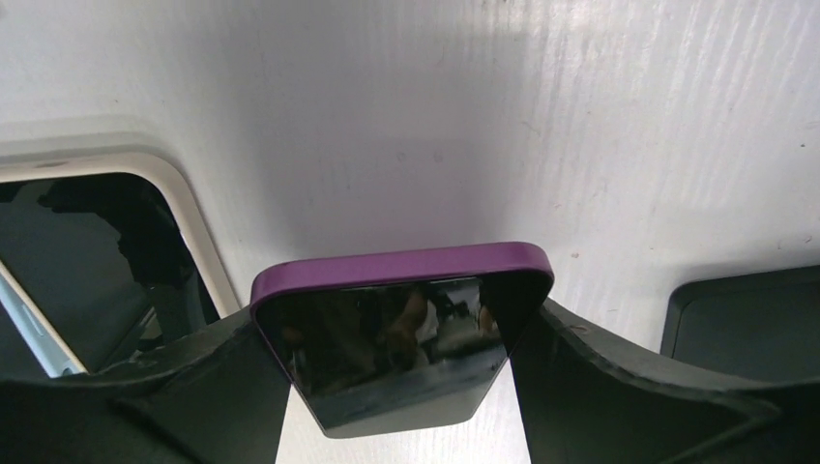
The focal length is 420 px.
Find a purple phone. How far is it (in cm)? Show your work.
Location: (391, 328)
Edge pixels: (274, 353), (522, 331)
Size in pixels = √((522 - 274)² + (353 - 331)²) = 249 px
Physical size ≈ 6.9 cm
Depth = focal length · physical size / size in pixels = 420 · 6.9 / 249 = 11.6 cm
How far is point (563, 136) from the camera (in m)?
0.135
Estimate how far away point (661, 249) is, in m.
0.158
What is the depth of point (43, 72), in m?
0.125
